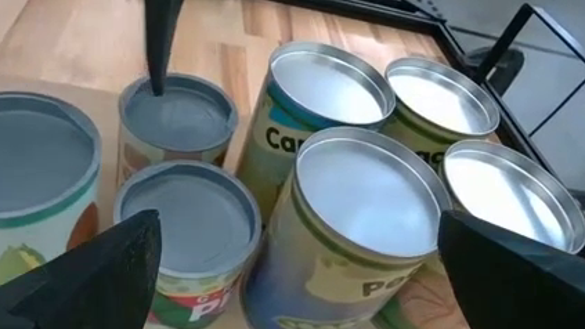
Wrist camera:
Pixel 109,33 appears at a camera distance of 17.3 in.
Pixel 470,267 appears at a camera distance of 3.8 in.
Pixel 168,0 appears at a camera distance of 7.2 in.
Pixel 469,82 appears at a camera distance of 11.0 in.
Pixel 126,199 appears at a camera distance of 7.7 in.
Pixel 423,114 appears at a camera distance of 9.4 in.
